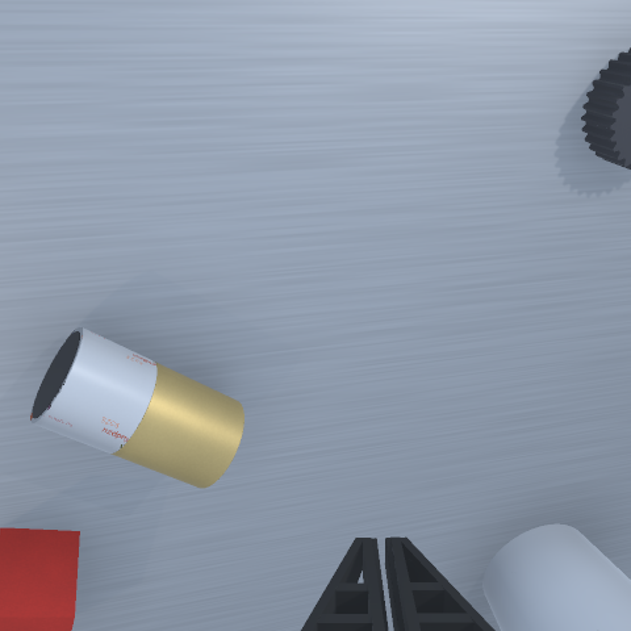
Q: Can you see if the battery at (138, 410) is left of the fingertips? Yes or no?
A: yes
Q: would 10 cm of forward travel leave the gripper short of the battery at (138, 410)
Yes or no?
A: no
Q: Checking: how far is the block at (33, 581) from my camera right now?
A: 22.8 cm
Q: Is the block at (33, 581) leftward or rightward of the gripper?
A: left
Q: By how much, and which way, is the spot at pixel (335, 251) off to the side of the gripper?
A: 0.5 cm left
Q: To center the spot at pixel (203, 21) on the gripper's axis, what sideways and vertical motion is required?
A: 4.4 cm left, 9.0 cm up
